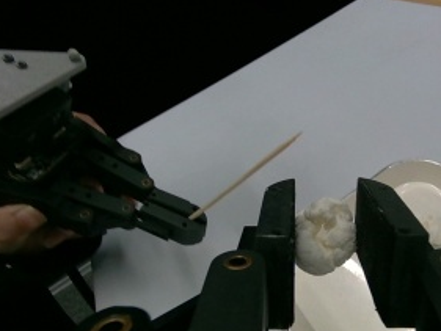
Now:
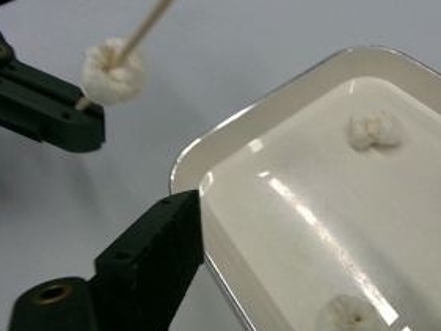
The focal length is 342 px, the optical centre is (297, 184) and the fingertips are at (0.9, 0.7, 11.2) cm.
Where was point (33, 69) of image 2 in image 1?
[166, 193]
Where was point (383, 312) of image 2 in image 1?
out of view
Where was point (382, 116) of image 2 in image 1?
[429, 221]
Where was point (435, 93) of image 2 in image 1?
out of view
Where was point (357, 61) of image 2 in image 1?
[406, 171]
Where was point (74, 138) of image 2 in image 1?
[187, 237]
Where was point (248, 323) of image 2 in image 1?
out of view
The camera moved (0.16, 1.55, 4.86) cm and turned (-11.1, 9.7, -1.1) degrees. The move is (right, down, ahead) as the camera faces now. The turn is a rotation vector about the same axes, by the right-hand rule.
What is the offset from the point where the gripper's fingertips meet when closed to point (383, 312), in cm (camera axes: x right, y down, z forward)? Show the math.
In image 1: out of view, so can't triangulate
Depth by eye ~ 13.7 cm
Right of the camera = (x - centre x) * depth / focal length = (383 - 297) * 13.7 / 342 = 3.4 cm
Down from the camera = (y - centre y) * depth / focal length = (312 - 184) * 13.7 / 342 = 5.1 cm
Offset = (right, down, depth) - fingertips = (3.4, 5.1, 13.7) - (0.9, 0.7, 11.2) = (2.5, 4.4, 2.5) cm
Is that point where the fingertips would close? no
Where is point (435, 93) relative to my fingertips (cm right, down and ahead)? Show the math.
In image 1: out of view, so can't triangulate
Depth by eye ~ 18.5 cm
Right of the camera = (x - centre x) * depth / focal length = (435 - 297) * 18.5 / 342 = 7.5 cm
Down from the camera = (y - centre y) * depth / focal length = (93 - 184) * 18.5 / 342 = -4.9 cm
Offset = (right, down, depth) - fingertips = (7.5, -4.9, 18.5) - (0.9, 0.7, 11.2) = (6.6, -5.6, 7.3) cm
Is that point where the fingertips would close? no
